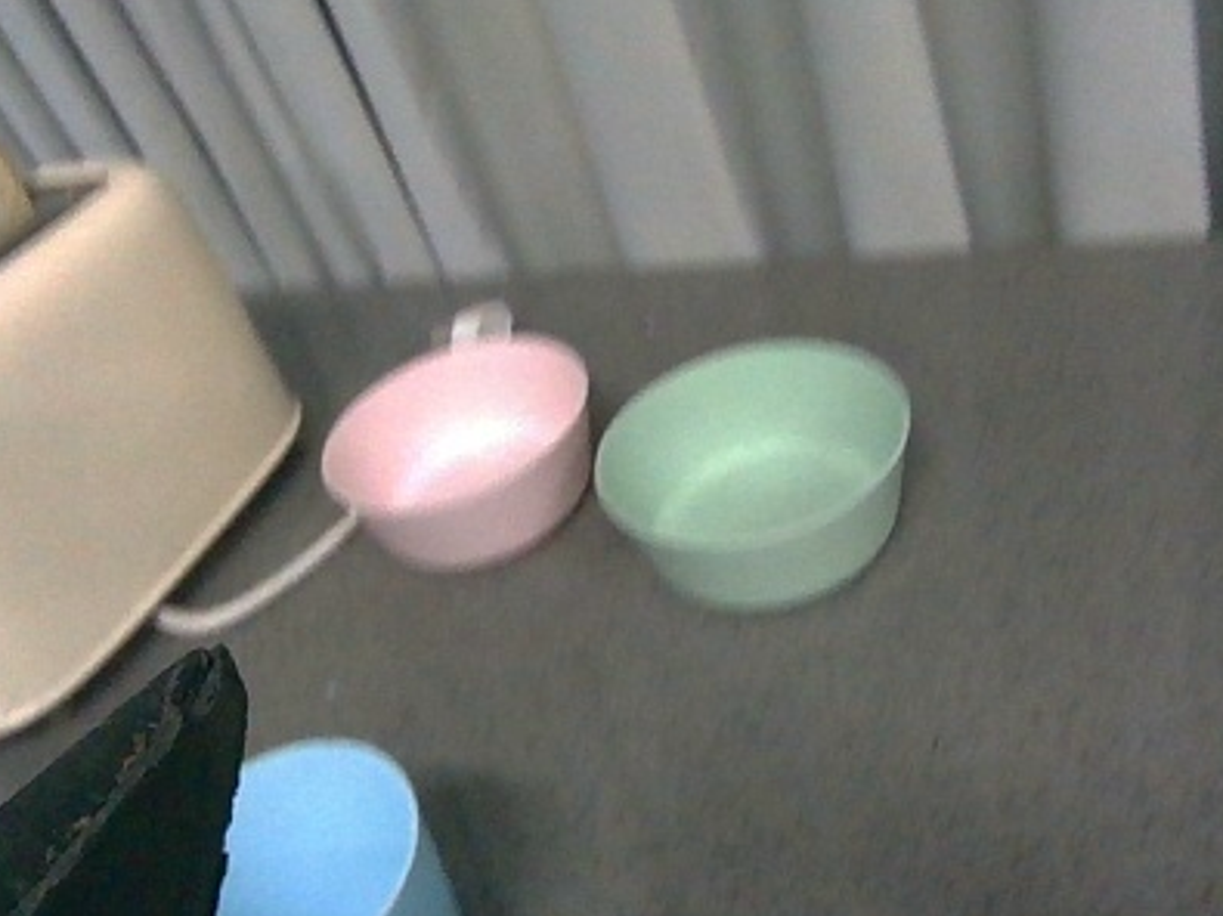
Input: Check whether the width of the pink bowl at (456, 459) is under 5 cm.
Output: Nope
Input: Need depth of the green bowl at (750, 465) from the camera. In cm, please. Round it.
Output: 51 cm
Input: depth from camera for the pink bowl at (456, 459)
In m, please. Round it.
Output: 0.57 m
